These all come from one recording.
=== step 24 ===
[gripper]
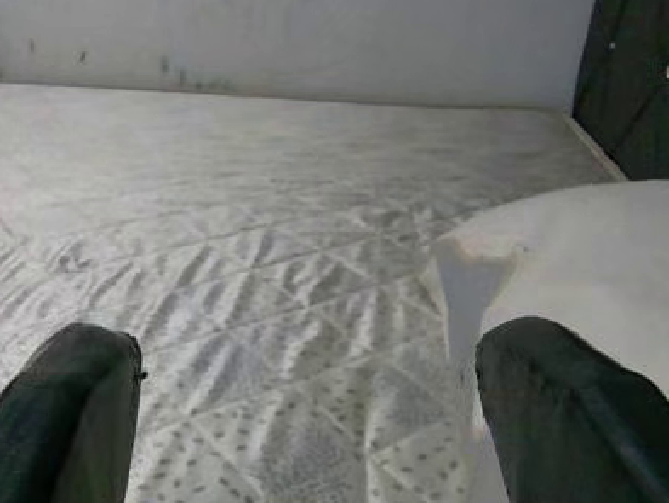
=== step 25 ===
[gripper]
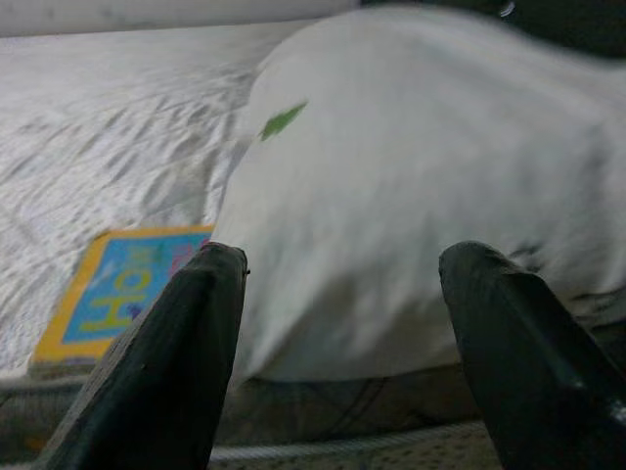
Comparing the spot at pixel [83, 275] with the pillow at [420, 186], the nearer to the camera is the pillow at [420, 186].
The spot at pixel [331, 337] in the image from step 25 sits 24 cm from the camera.
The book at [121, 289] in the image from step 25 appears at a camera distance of 36 cm.
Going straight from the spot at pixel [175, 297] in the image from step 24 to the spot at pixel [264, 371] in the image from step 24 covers 16 cm.
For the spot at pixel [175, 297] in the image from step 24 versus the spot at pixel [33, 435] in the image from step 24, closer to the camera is the spot at pixel [33, 435] in the image from step 24.
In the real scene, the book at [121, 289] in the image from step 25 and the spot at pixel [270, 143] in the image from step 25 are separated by 20 cm, point to point.
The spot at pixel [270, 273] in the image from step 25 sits 23 cm from the camera.
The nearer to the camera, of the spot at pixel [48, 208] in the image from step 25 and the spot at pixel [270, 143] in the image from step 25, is the spot at pixel [270, 143] in the image from step 25.
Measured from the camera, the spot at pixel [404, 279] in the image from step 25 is 22 cm away.
